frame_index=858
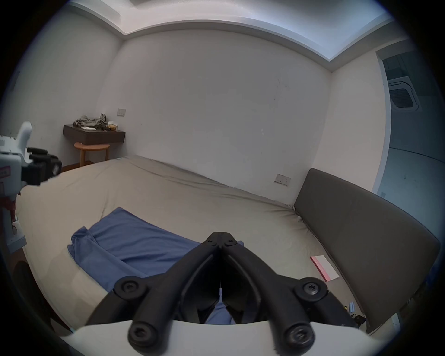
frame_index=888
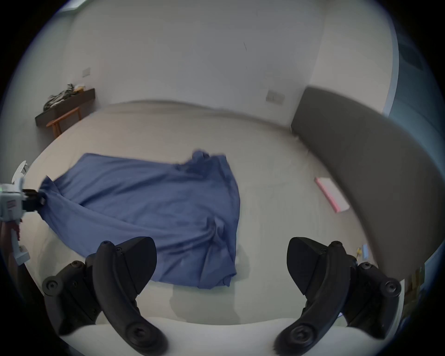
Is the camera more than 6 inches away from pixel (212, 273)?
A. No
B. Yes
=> B. Yes
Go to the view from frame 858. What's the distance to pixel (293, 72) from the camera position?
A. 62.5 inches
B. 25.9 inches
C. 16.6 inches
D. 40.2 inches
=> D. 40.2 inches
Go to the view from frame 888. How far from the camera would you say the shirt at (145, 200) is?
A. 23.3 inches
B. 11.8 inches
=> B. 11.8 inches
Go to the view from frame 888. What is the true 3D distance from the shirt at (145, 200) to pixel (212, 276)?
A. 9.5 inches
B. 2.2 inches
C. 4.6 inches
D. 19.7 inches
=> A. 9.5 inches
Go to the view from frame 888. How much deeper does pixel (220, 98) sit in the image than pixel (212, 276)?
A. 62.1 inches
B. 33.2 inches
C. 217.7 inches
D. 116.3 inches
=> B. 33.2 inches
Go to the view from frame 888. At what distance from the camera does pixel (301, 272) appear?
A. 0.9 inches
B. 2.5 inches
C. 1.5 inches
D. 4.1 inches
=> B. 2.5 inches
